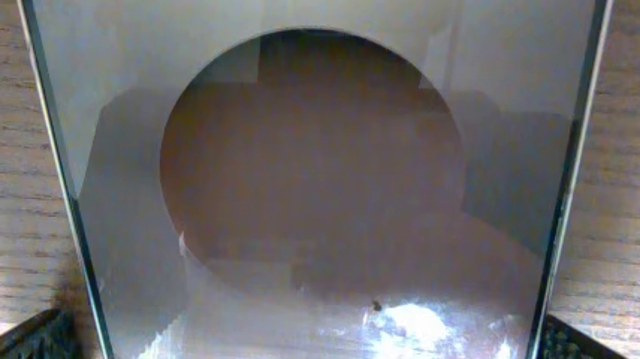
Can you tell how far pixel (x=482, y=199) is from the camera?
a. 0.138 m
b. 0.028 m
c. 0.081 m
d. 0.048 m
c
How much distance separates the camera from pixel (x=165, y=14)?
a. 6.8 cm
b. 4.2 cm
a
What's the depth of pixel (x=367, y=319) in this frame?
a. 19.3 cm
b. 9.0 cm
b
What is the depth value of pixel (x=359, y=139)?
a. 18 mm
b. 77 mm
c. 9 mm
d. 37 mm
b
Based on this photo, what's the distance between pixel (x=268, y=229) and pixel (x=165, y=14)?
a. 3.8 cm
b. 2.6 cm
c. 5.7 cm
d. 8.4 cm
a
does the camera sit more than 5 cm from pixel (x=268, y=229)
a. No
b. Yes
b
